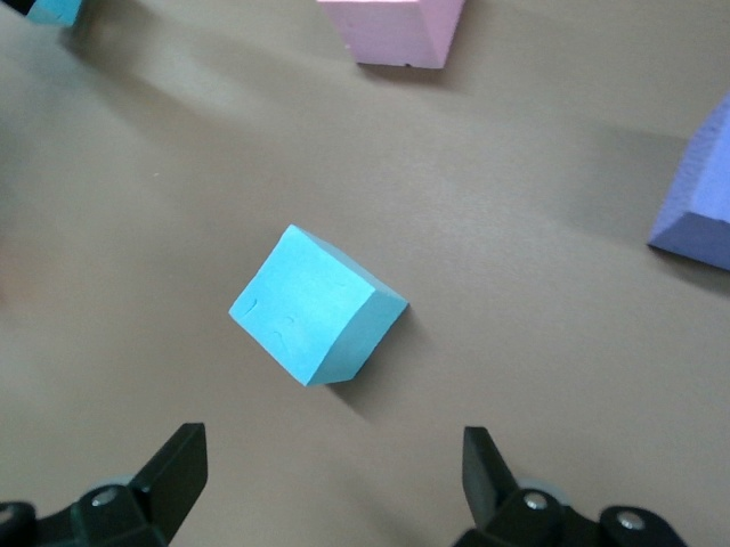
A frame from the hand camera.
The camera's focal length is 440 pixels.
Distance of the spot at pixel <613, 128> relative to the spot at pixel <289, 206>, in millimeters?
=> 207 mm
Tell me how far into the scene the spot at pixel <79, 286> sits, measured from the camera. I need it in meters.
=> 0.369 m
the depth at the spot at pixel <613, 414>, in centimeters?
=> 22.1 cm
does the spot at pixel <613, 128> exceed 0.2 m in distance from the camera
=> yes
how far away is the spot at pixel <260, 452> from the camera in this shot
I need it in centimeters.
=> 28.5 cm
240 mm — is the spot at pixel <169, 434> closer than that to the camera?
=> no
